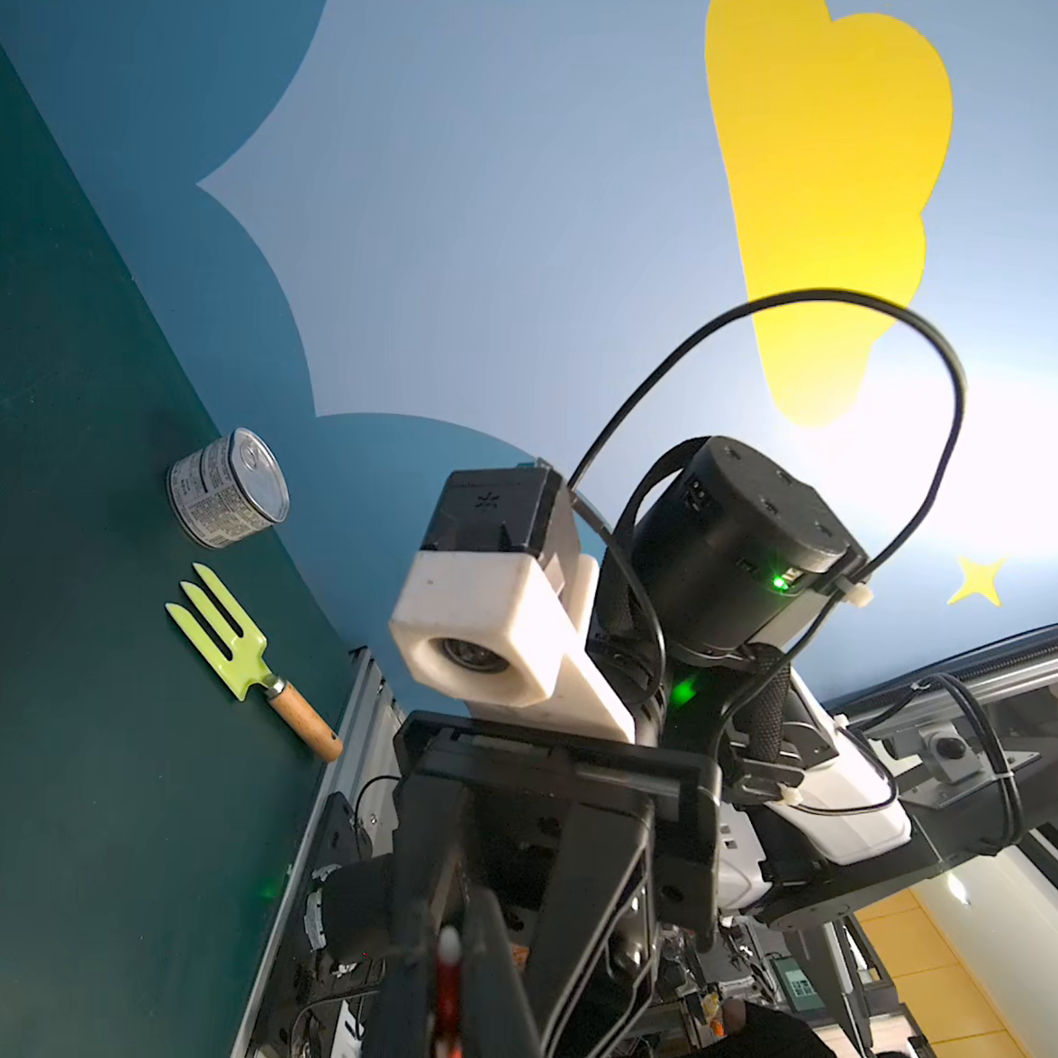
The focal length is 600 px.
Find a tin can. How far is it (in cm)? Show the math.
Location: (229, 482)
Endpoints: (178, 515), (278, 465)
Span in the image = sqrt((278 - 178)**2 + (515 - 465)**2) = 112 px
Real span ~ 8.5 cm
Distance from the camera = focal length * real span / span in the image = 600 * 8.5 / 112 = 45.5 cm
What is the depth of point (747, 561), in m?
0.210
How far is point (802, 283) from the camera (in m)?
0.509
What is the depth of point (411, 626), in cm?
14.0
